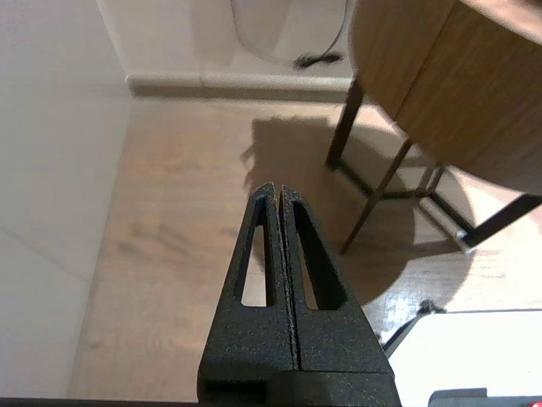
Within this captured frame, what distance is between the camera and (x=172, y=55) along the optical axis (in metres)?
1.002

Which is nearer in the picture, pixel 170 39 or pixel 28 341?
pixel 28 341

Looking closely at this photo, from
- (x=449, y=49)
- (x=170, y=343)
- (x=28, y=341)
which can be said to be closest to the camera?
(x=449, y=49)

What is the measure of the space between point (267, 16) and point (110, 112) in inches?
18.25

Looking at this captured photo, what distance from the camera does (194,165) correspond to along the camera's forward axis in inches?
40.55

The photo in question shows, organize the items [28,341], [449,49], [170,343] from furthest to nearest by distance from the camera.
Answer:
[170,343] > [28,341] > [449,49]

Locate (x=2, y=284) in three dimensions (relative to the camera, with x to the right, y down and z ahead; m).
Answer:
(-0.394, 0.118, 0.510)

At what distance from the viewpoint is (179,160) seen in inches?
40.81

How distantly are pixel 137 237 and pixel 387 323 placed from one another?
0.630 meters

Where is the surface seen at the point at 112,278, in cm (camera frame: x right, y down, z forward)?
(-38.3, 18.2, 86.3)

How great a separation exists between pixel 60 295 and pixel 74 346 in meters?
0.145

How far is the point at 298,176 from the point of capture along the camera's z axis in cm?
102.2

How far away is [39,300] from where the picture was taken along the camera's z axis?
61.0cm

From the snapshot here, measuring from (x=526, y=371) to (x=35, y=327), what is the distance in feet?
2.435

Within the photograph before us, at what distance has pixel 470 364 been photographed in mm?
500

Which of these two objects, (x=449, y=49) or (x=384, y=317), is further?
(x=384, y=317)

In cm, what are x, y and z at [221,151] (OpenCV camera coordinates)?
(-14.4, -14.8, 105.4)

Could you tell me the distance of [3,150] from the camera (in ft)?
1.667

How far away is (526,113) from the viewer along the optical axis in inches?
12.85

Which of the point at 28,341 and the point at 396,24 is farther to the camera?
the point at 28,341

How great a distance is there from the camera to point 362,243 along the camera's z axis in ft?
3.057

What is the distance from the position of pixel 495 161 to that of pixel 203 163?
0.777 m

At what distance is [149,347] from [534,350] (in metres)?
0.697
